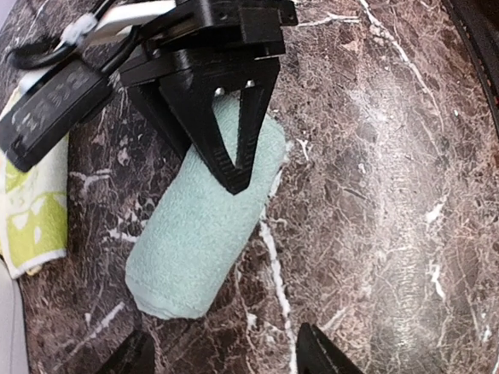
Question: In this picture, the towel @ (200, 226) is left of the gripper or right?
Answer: left

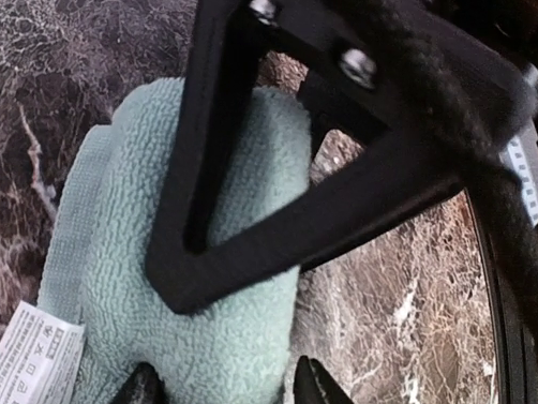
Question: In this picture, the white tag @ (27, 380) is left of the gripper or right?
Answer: left

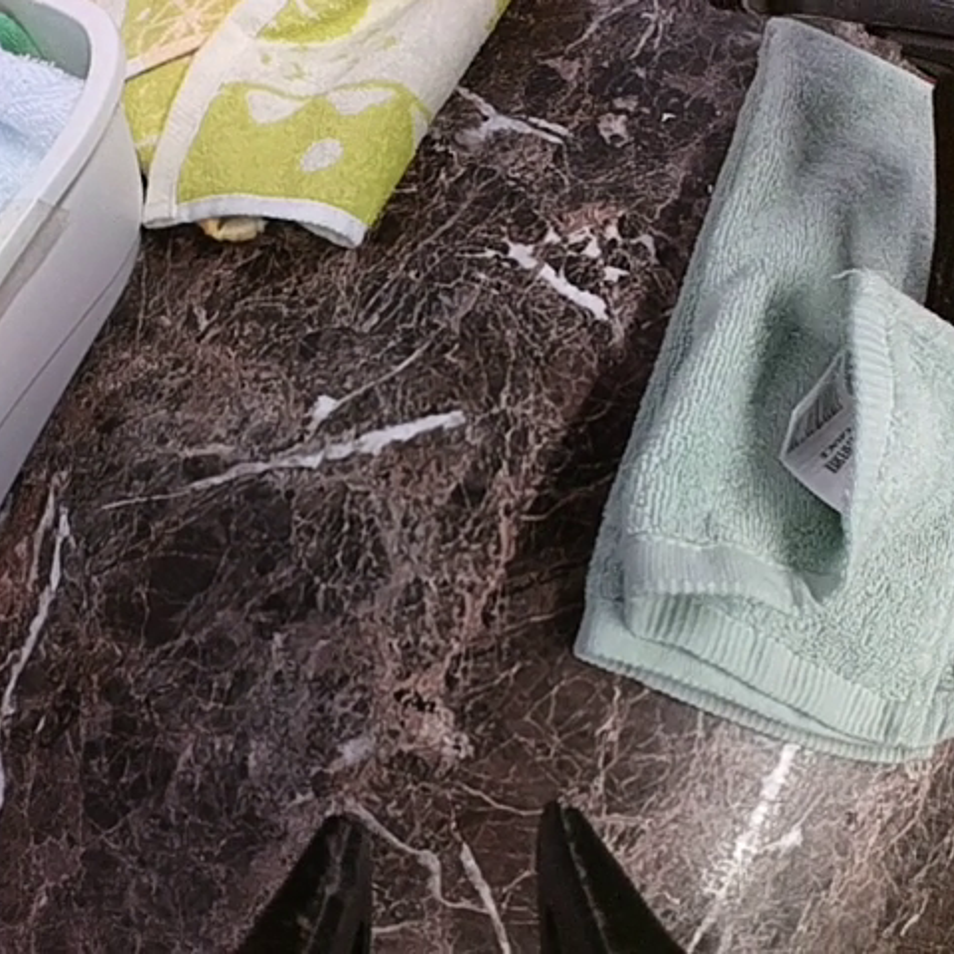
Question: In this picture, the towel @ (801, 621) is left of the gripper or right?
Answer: right

